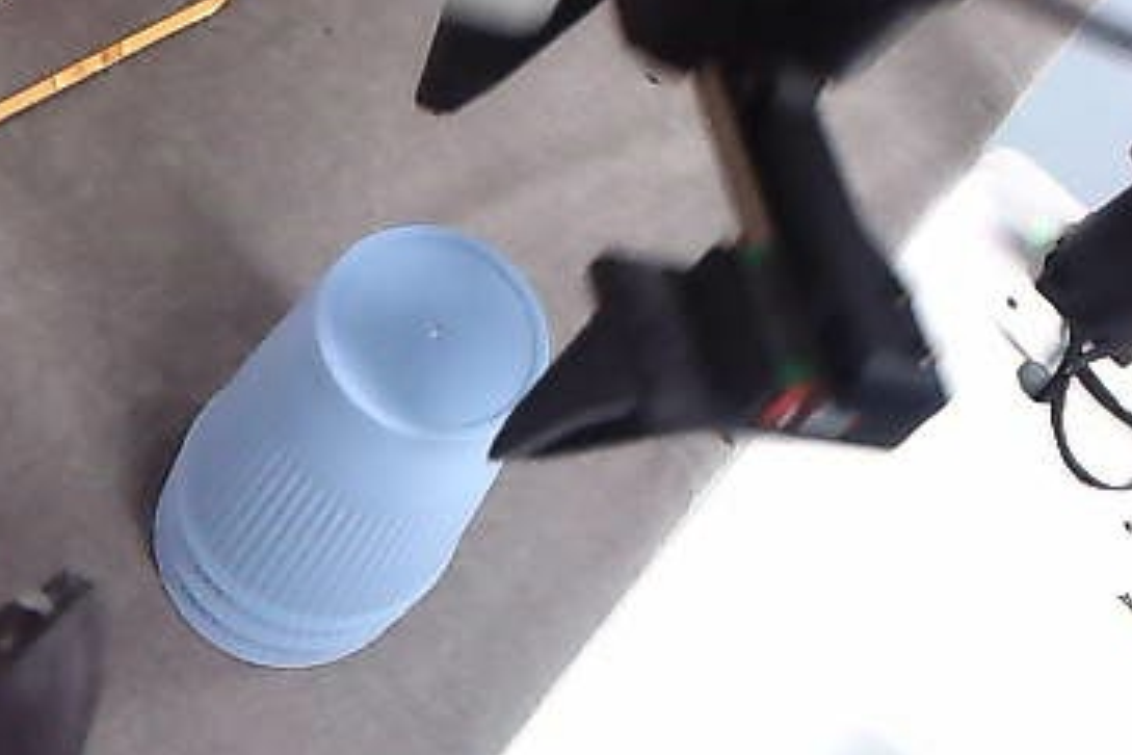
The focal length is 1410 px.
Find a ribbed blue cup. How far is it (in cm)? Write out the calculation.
Pixel: (322, 491)
Endpoints: (250, 356), (458, 540)
Size in the image = √((458 - 250)² + (540 - 356)²) = 278 px
True size ≈ 7.2 cm
Distance = focal length · true size / size in the image = 1410 · 7.2 / 278 = 36.5 cm
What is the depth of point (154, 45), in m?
0.506
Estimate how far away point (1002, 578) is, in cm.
55.3
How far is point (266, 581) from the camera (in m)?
0.387
